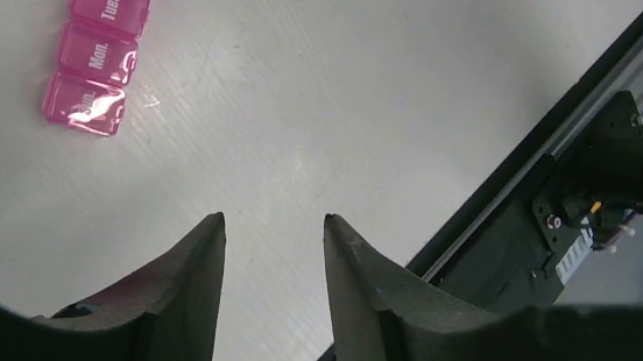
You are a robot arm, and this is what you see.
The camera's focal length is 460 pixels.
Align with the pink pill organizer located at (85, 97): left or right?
Left.
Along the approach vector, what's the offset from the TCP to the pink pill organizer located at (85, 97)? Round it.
Roughly 4 inches.
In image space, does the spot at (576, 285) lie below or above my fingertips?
Below.
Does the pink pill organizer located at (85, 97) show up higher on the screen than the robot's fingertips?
Yes.
